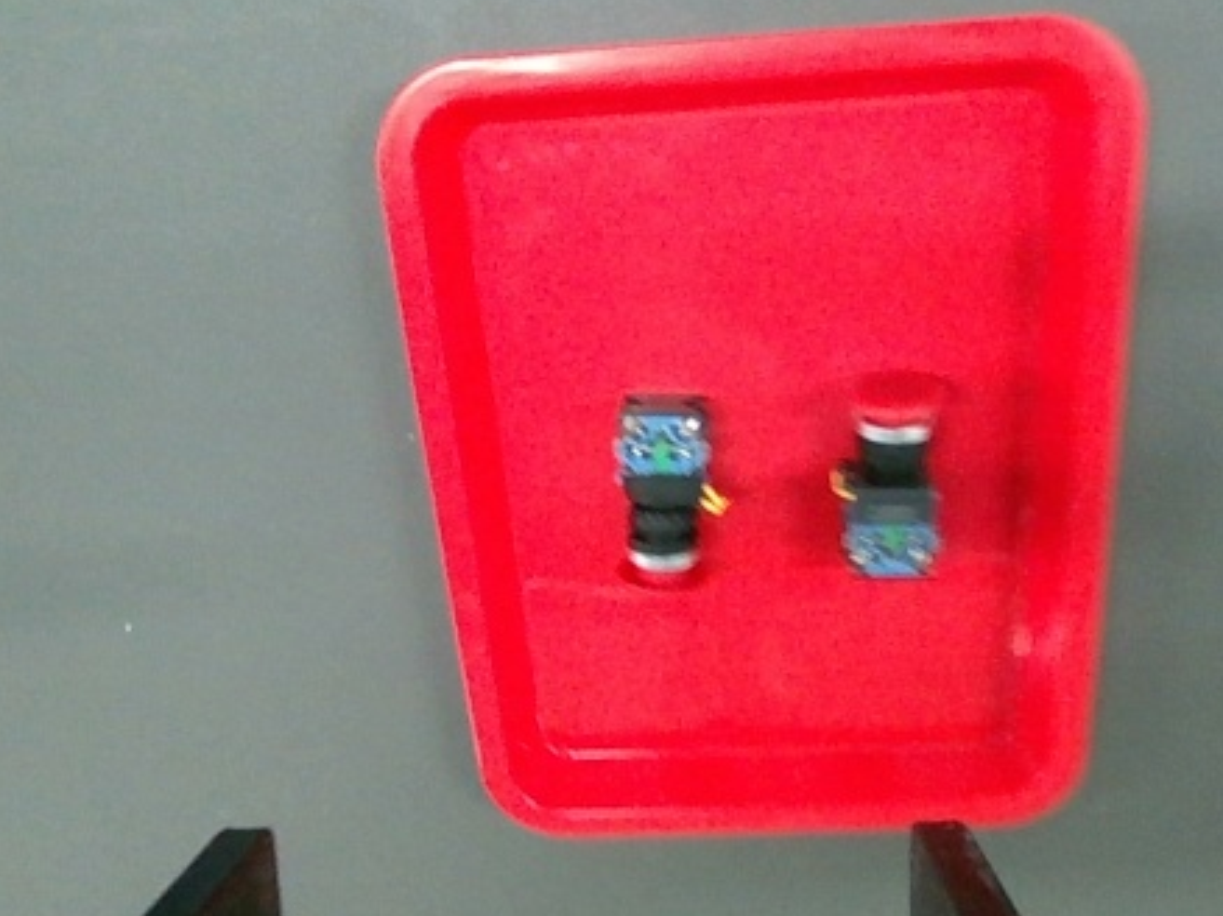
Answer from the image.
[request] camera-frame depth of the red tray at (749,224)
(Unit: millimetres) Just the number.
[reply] 414
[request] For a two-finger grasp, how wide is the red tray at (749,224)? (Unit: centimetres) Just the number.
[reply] 26.7
